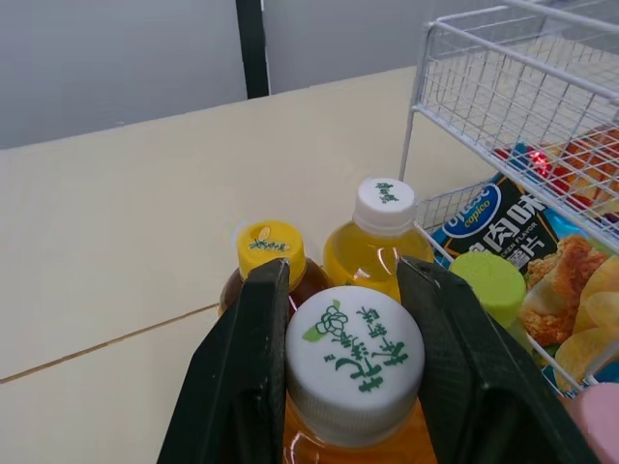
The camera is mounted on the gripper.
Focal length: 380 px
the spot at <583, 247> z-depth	23.3 cm
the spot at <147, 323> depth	30.4 cm
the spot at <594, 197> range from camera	30.2 cm
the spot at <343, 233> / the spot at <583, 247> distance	15.2 cm
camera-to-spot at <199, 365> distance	6.3 cm
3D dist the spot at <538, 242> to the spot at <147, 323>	29.4 cm
